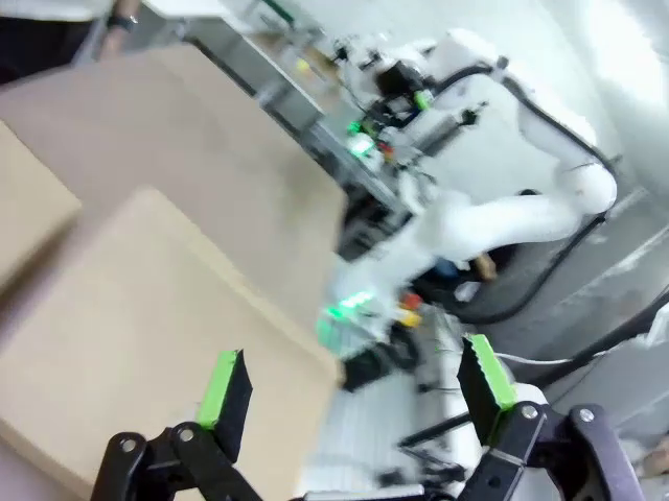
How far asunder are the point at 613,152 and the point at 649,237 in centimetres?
102.2

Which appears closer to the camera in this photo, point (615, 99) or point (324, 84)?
point (324, 84)

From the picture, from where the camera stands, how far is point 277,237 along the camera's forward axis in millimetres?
644

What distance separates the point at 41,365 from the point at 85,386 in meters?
0.036

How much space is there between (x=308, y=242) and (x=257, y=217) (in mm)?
125

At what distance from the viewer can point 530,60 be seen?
2.897 meters

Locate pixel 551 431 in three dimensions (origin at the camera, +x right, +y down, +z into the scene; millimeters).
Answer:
(60, 49, 85)

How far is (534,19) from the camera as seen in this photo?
266.3cm

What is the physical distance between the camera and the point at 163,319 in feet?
1.006

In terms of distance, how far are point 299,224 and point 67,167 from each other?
0.441m

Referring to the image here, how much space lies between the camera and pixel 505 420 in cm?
9.2

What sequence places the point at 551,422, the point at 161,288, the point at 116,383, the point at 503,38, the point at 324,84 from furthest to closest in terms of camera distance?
the point at 503,38
the point at 324,84
the point at 161,288
the point at 116,383
the point at 551,422

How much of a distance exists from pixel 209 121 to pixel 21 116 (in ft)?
1.268

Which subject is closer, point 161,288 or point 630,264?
point 161,288

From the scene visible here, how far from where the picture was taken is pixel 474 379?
12.0 cm

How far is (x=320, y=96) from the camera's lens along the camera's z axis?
164.4cm

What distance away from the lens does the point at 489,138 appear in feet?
10.353

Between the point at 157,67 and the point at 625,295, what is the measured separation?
349.7 centimetres

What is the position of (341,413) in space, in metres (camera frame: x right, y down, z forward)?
(0.015, 0.328, 0.742)

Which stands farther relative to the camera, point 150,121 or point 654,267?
point 654,267

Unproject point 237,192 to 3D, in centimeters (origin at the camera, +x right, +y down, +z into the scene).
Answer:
(-16.4, -10.8, 62.5)

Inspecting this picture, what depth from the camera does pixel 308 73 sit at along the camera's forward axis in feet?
5.606

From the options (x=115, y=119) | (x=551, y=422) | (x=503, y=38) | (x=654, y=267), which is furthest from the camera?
(x=503, y=38)
